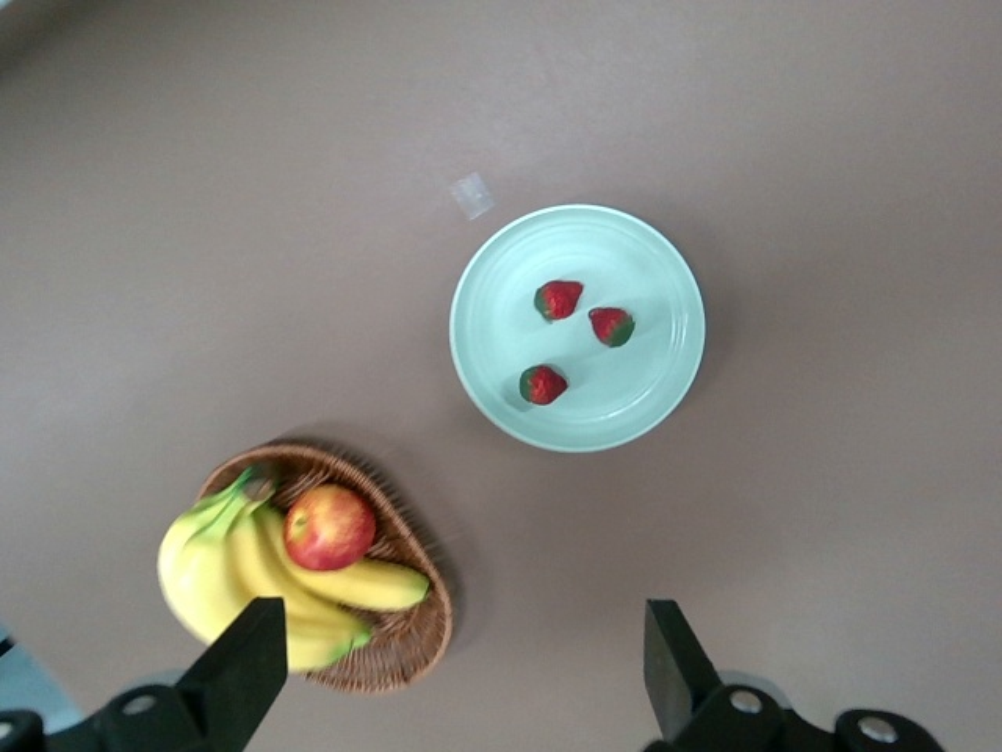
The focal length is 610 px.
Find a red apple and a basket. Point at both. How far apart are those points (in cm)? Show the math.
Red apple: at (327, 525), depth ≈ 50.1 cm
Basket: at (392, 629), depth ≈ 60.1 cm
Gap across the image ≈ 13.1 cm
Depth gap = 60.1 - 50.1 = 10.0 cm
Straight-line distance = sqrt(gap across the image^2 + depth gap^2) = sqrt(13.1^2 + 10.0^2) = 16.5 cm
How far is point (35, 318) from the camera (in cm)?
54.3
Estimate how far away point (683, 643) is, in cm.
12.6
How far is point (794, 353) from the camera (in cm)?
48.3
